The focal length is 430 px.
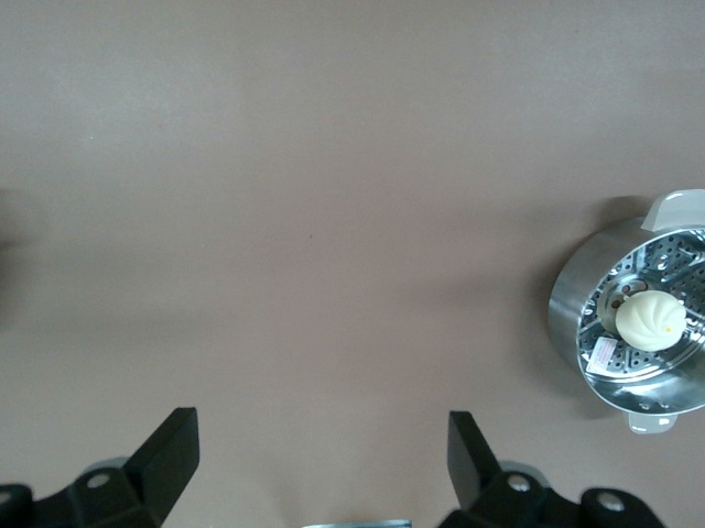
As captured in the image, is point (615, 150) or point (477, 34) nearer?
point (477, 34)

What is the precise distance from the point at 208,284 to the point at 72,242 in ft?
0.564

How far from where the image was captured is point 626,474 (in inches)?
25.22

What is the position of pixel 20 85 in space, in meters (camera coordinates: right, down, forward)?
(-0.370, -0.200, 0.467)

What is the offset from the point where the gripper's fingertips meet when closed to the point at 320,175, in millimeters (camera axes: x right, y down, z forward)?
(-31, -166, 338)

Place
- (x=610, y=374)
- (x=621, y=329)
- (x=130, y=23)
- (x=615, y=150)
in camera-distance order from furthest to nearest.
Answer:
(x=610, y=374), (x=621, y=329), (x=615, y=150), (x=130, y=23)

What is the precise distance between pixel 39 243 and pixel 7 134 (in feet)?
0.421

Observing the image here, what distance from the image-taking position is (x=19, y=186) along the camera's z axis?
0.499 m

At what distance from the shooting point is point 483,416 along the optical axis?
60.4 centimetres

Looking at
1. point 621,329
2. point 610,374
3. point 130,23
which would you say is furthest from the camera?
point 610,374

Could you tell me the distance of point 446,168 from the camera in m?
0.503

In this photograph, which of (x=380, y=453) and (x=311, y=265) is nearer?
(x=311, y=265)

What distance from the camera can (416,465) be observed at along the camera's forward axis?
2.056 ft

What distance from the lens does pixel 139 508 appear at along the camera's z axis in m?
0.088

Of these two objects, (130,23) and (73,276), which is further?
(73,276)

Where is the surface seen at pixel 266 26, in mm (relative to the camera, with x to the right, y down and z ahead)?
(-96, -257, 455)

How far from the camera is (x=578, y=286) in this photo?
500 mm

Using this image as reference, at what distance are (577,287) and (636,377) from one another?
190 millimetres

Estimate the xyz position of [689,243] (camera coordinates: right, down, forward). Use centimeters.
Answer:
(40.6, -2.7, 51.4)

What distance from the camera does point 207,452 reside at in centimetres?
61.3

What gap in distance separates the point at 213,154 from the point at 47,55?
19.9 cm

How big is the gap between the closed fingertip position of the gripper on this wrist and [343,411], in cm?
45.7

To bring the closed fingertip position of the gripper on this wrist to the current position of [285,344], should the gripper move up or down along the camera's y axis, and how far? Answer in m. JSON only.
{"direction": "down", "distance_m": 0.045}

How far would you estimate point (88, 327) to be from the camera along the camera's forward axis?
0.552m

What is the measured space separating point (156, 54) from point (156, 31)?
0.075 feet

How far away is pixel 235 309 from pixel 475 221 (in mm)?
322

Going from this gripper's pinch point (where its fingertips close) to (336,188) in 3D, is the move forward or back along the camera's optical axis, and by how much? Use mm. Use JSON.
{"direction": "forward", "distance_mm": 342}
